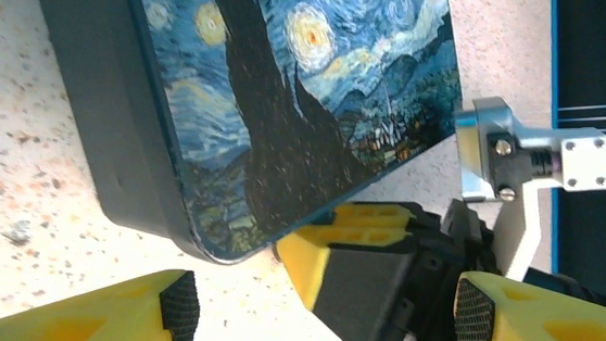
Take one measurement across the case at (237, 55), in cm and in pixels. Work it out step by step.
Real size ≈ 18.0 cm
Opposite edges: (65, 81), (451, 25)
Apparent size = √((451 - 65)² + (81 - 25)²) = 390 px
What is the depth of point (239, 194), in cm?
12.2
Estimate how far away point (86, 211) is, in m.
0.161
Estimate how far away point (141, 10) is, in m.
0.104
